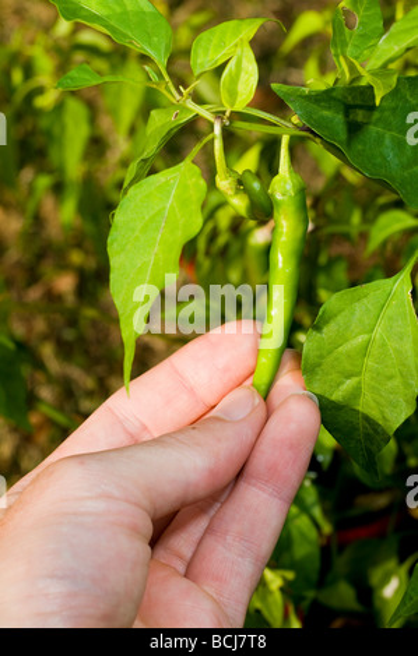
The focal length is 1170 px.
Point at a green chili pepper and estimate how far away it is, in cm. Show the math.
Pixel: (281, 267)
Endpoints: (264, 395), (287, 136)
Size in the image = sqrt((287 - 264)^2 + (395 - 136)^2) = 260 px
Physical size: about 9.6 cm
Distance from the camera = focal length * physical size / size in the image = 1170 * 9.6 / 260 = 43.2 cm
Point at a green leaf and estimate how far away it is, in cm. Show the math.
Pixel: (150, 242)
Endpoints: (125, 381), (186, 161)
Size in the image = sqrt((186 - 125)^2 + (381 - 161)^2) = 228 px
Physical size: about 7.5 cm
Distance from the camera = focal length * physical size / size in the image = 1170 * 7.5 / 228 = 38.5 cm
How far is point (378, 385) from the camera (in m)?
0.403
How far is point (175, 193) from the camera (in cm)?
38.7
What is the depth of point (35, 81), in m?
0.591
